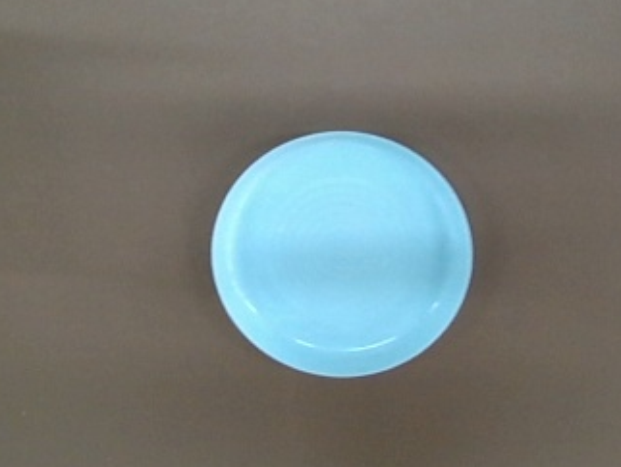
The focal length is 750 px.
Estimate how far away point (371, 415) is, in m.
0.589
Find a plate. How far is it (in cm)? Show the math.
Location: (340, 247)
Edge pixels: (211, 254), (471, 254)
Apparent size = 471 - 211 = 260 px
True size: about 18.9 cm
Distance from the camera = focal length * true size / apparent size = 750 * 18.9 / 260 = 54.5 cm
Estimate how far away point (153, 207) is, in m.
0.546
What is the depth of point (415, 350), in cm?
55.5
